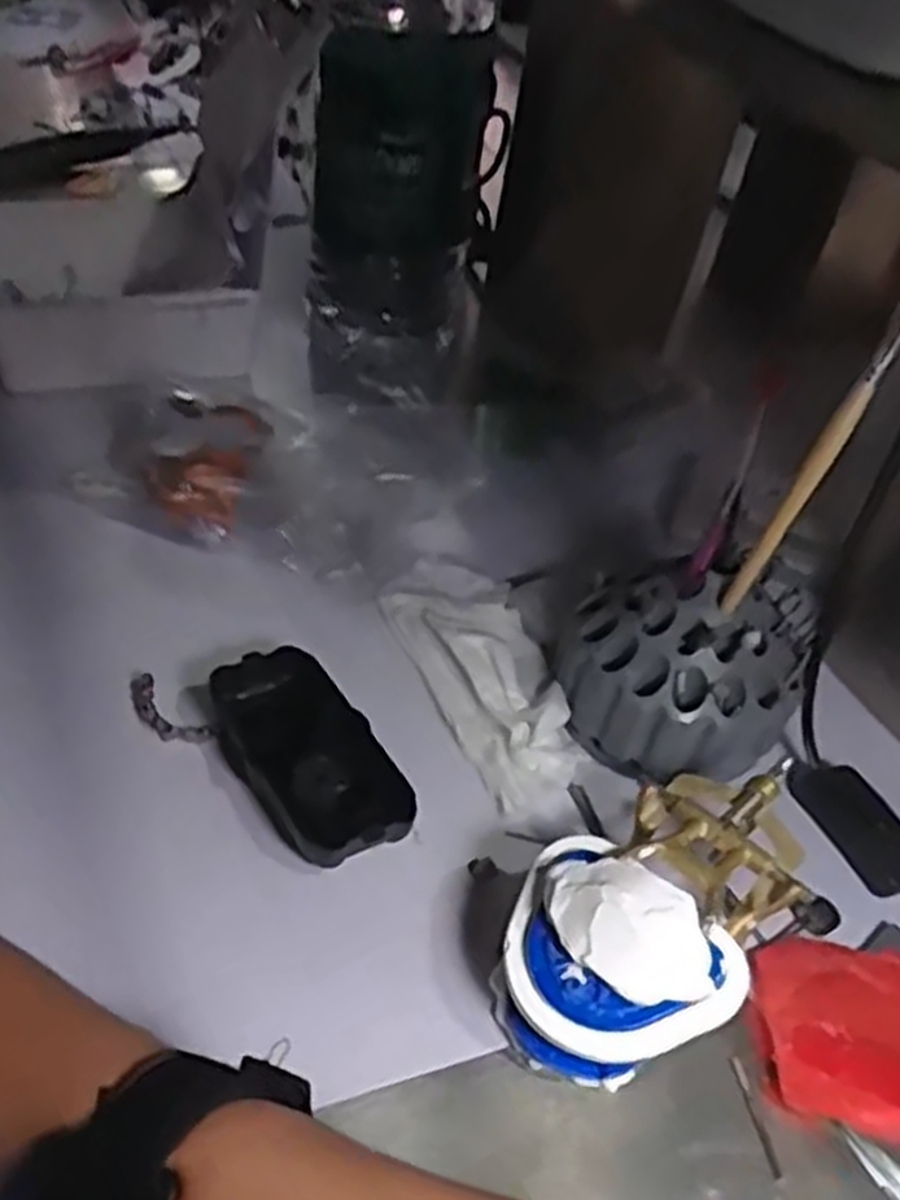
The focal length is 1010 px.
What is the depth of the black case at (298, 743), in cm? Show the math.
Endpoints: (245, 654), (385, 844)
Physical span ≈ 10.1 cm
Apparent span = √((385 - 245)² + (844 - 654)²) = 236 px
Distance from the camera = focal length × physical span / apparent span = 1010 × 10.1 / 236 = 43.2 cm
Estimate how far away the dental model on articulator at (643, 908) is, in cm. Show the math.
Endpoints: (494, 1016), (796, 842)
Physical span ≈ 12.6 cm
Apparent span = √((796 - 494)² + (1016 - 842)²) = 349 px
Distance from the camera = focal length × physical span / apparent span = 1010 × 12.6 / 349 = 36.5 cm
